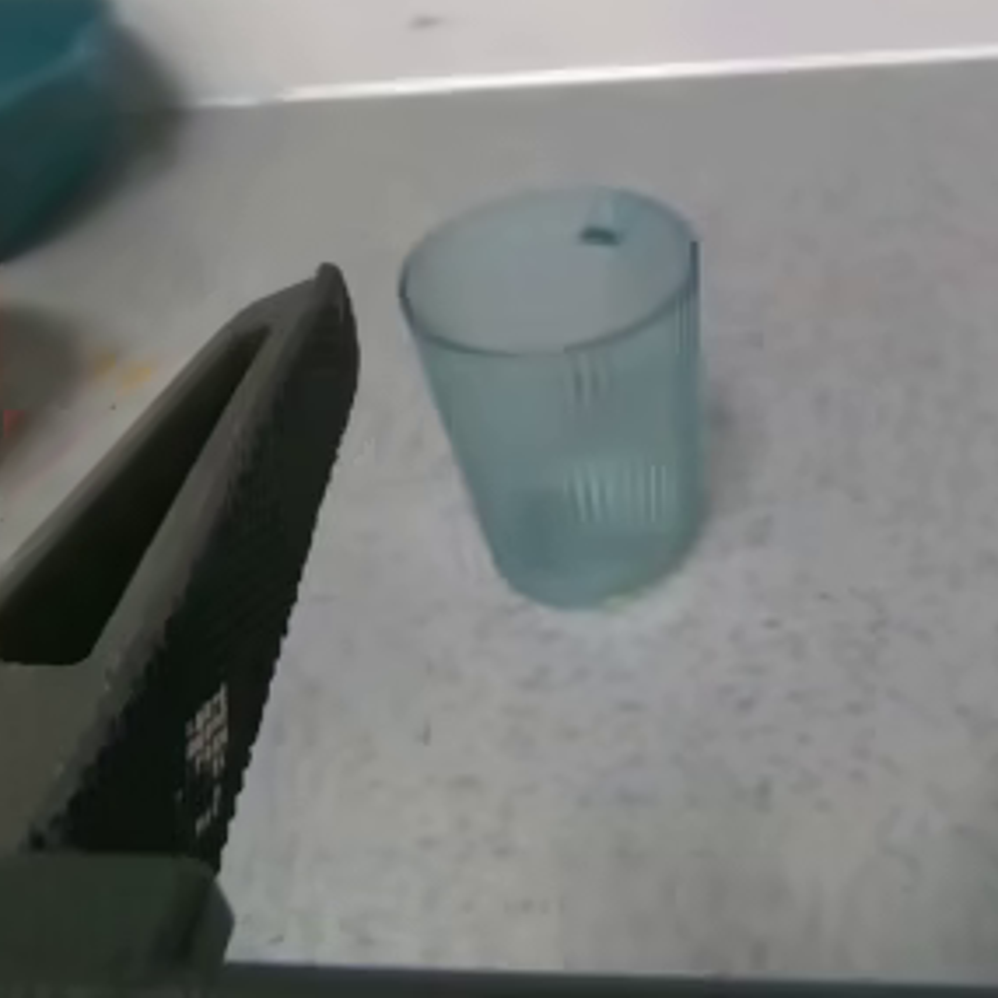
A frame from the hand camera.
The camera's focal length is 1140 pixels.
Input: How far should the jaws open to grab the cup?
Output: about 7.3 centimeters
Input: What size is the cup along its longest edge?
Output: about 12.6 centimeters
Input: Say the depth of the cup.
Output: about 36.8 centimeters
